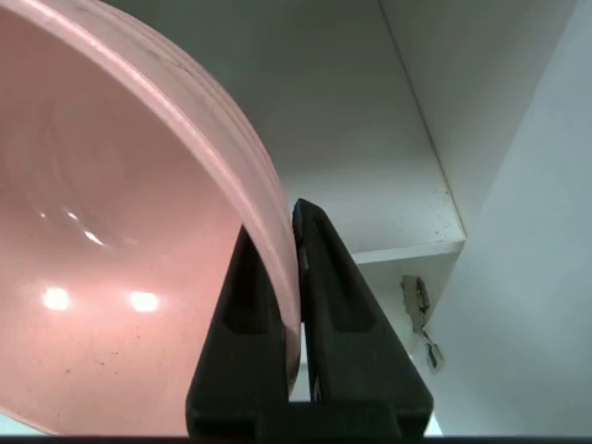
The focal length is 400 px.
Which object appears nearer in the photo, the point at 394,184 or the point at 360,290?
the point at 360,290

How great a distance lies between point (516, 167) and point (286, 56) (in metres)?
0.27

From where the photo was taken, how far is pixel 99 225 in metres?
0.15

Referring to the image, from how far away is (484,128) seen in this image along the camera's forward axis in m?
0.22

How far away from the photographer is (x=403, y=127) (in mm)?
329

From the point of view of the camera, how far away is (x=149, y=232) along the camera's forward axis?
150 mm

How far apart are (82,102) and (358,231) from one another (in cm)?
20.9

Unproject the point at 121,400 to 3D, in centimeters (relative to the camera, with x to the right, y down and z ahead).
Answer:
(-6.3, 6.4, 13.9)

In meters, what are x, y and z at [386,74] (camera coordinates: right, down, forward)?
(0.078, -0.128, 0.361)

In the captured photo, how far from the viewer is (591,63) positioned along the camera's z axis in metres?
0.13

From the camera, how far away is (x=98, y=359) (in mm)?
145

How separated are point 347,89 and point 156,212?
0.856ft

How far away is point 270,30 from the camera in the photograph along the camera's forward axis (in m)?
0.42

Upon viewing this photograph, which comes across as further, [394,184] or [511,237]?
[394,184]

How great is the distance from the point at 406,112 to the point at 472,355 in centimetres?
19.1

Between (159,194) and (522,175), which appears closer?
(159,194)

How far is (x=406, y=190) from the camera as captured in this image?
0.985ft

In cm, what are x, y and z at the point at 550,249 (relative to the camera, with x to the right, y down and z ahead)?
(10.5, 1.2, 17.8)

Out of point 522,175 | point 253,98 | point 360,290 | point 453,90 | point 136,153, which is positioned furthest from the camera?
point 253,98

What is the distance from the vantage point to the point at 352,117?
343mm

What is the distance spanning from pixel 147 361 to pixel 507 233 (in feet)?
0.59

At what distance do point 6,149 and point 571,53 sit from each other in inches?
7.45

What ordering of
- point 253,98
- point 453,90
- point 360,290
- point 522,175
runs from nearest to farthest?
point 360,290 < point 522,175 < point 453,90 < point 253,98
